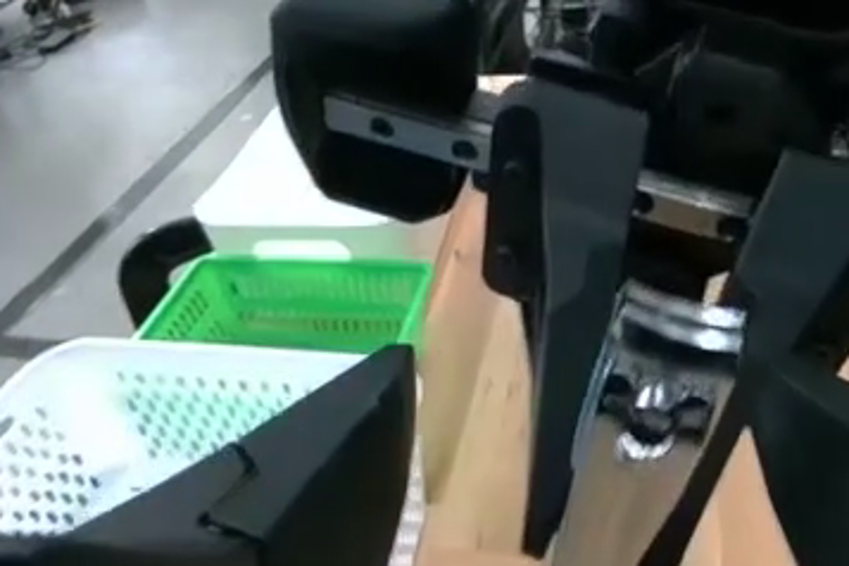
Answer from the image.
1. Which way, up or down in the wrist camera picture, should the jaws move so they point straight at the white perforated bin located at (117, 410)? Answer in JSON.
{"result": "down"}
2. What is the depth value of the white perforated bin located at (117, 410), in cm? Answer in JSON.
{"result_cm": 38.7}
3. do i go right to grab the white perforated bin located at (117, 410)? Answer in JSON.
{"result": false}
